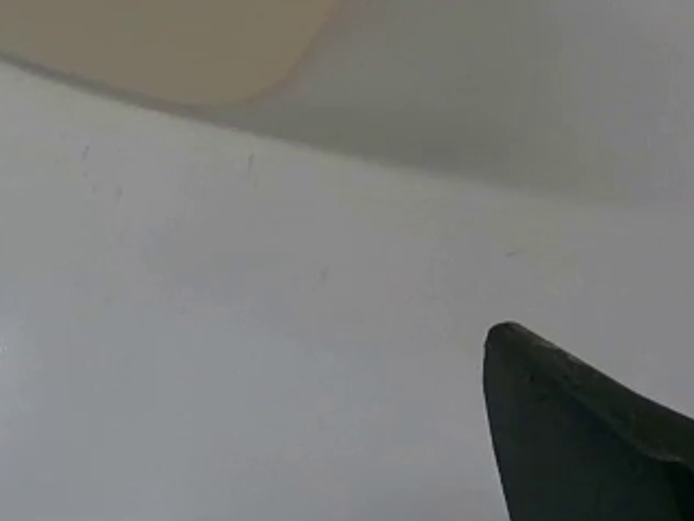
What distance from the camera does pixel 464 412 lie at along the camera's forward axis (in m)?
0.374

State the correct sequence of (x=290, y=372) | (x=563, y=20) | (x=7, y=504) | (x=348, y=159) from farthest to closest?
(x=563, y=20) > (x=348, y=159) > (x=290, y=372) > (x=7, y=504)

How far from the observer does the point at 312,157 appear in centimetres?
38.3

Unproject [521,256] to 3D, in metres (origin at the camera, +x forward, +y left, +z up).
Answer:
(0.396, -0.077, 0.002)

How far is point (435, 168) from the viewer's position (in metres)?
0.396

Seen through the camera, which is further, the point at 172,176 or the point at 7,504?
the point at 172,176

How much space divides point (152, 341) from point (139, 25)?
0.128 metres

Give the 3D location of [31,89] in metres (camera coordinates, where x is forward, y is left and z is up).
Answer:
(0.359, 0.136, 0.074)

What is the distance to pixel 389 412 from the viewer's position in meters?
0.367

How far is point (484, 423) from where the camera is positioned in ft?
1.231

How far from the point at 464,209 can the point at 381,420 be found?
0.102 m

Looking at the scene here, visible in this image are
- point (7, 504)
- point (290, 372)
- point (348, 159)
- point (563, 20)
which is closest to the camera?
point (7, 504)

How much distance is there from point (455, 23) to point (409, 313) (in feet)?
0.468

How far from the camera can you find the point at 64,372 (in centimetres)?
33.9

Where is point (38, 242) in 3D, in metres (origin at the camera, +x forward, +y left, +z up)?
(0.347, 0.128, 0.007)

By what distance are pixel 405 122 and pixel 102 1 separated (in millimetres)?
158

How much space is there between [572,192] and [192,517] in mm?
223

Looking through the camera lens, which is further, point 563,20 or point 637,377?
point 563,20

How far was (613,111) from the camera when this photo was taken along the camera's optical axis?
424 mm

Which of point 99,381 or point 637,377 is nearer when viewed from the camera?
point 99,381

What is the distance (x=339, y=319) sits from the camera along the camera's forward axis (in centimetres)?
37.0

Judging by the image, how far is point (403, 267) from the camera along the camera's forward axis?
38.2cm

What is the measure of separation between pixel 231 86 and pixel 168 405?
0.437 ft
